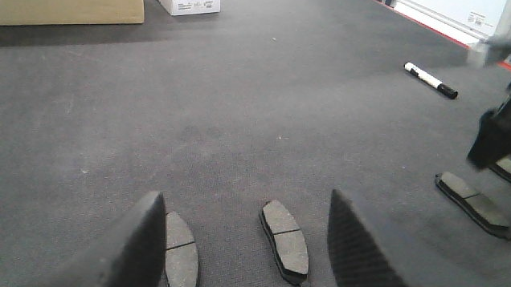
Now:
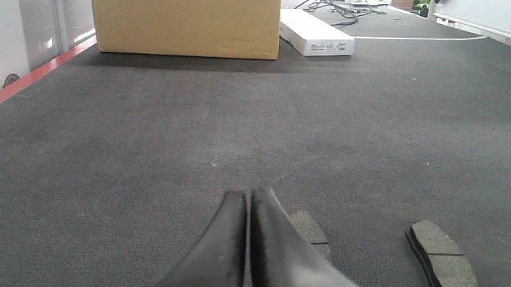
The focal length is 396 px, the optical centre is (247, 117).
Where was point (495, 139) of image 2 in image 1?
[334, 103]
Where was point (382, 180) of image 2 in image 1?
[243, 162]
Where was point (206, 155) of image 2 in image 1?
[75, 160]
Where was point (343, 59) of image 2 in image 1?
[211, 18]
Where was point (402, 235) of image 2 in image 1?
[256, 216]
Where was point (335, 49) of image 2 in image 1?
[202, 7]
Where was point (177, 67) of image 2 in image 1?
[30, 43]
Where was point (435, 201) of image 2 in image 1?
[283, 177]
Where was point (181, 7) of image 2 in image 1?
out of view
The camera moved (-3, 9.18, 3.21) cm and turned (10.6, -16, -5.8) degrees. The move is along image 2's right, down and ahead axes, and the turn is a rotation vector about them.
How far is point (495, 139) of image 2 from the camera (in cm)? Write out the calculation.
Match in image 1: (334, 103)
Lens distortion: small
Corrected for the turn = (334, 103) rotated by (-10.6, 16, 5.8) degrees = (460, 196)
Parallax in y = 196 − 139 = 57 px
Pixels from centre = 196 − 117 = 79 px
Depth = (focal length × move down − pixels from centre × move ahead) ÷ parallax = (396 × 9.18 − 79 × 3.21) ÷ 57 = (3635.28 − 253.59) ÷ 57 = 3381.69 ÷ 57 = 59.3 cm
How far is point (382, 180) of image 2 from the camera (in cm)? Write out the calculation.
Match in image 1: (243, 162)
Lens distortion: small
Corrected for the turn = (243, 162) rotated by (-10.6, 16, 5.8) degrees = (350, 247)
Parallax in y = 247 − 180 = 67 px
Pixels from centre = 247 − 117 = 130 px
Depth = (focal length × move down − pixels from centre × move ahead) ÷ parallax = (396 × 9.18 − 130 × 3.21) ÷ 67 = (3635.28 − 417.3) ÷ 67 = 3217.98 ÷ 67 = 48.0 cm
